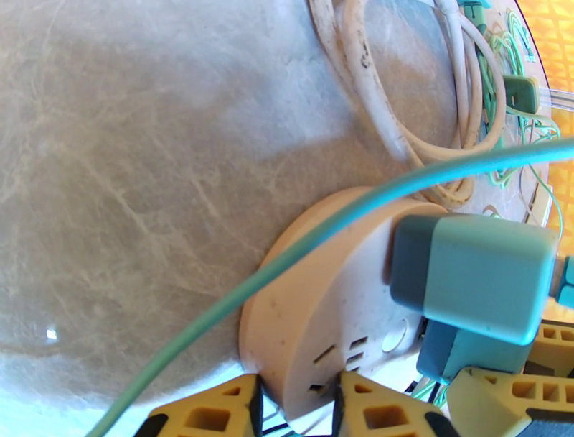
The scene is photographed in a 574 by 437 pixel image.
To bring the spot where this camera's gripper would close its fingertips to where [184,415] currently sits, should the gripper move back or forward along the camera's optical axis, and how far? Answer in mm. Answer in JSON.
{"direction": "back", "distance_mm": 29}

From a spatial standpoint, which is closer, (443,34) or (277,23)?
(277,23)

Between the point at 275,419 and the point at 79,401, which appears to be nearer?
the point at 79,401

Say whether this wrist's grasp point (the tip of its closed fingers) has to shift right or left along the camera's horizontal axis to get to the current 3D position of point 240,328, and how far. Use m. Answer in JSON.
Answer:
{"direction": "left", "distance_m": 0.018}

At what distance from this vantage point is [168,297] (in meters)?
0.078

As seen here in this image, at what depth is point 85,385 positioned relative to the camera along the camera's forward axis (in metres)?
0.067

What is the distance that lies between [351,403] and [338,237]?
4.5 centimetres

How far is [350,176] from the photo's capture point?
0.102 metres

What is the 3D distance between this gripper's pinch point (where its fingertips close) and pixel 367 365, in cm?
2.5

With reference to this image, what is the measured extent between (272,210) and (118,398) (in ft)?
0.267

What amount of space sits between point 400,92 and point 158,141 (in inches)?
3.57

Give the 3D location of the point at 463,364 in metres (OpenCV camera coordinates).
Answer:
(0.064, 0.050, 0.090)

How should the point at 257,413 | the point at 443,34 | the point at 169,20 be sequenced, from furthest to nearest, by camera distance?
the point at 443,34 → the point at 257,413 → the point at 169,20

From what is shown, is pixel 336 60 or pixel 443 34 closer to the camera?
pixel 336 60

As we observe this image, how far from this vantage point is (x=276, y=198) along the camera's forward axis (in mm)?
88

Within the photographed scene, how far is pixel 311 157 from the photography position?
91 millimetres

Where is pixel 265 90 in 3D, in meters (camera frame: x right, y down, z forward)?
(-0.007, -0.038, 0.076)

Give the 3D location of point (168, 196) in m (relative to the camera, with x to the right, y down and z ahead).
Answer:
(-0.030, -0.008, 0.071)

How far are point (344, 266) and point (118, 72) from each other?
0.074 meters

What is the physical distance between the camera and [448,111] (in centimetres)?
12.5

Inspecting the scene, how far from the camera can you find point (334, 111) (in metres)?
0.091

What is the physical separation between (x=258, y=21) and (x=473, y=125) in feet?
0.411

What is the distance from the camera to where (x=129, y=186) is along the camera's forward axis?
6.4 centimetres

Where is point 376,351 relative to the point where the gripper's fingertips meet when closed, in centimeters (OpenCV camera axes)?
(2.7, -0.6, 0.6)

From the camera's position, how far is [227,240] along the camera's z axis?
0.083 meters

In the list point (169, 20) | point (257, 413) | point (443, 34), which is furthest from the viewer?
point (443, 34)
